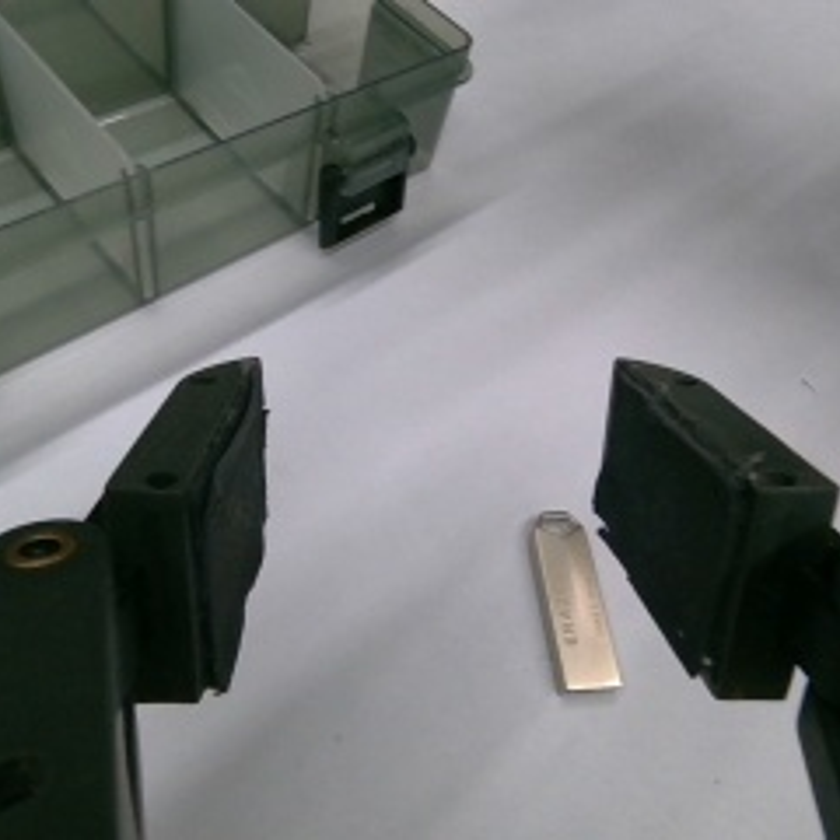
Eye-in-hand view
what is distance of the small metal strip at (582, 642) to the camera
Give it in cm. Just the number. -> 15.6
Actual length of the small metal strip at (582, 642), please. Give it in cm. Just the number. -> 3.8
